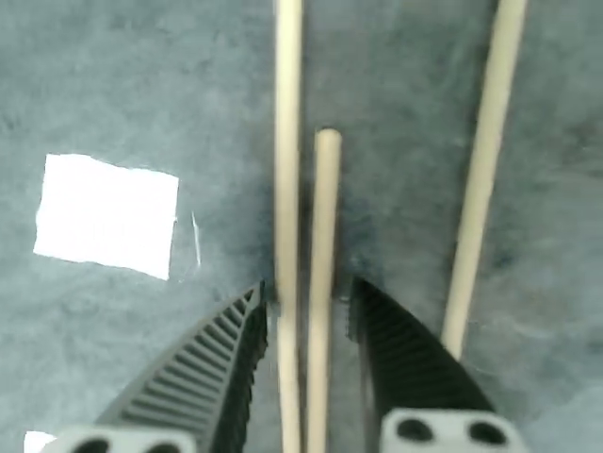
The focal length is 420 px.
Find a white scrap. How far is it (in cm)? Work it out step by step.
Pixel: (105, 214)
Opposite edges: (40, 200), (172, 227)
Span in the image = √((172 - 40)² + (227 - 200)²) = 135 px
Physical span ≈ 3.3 cm
Depth = focal length × physical span / span in the image = 420 × 3.3 / 135 = 10.3 cm
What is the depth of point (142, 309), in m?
0.120
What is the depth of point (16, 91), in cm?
9.7
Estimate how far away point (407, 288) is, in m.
0.121
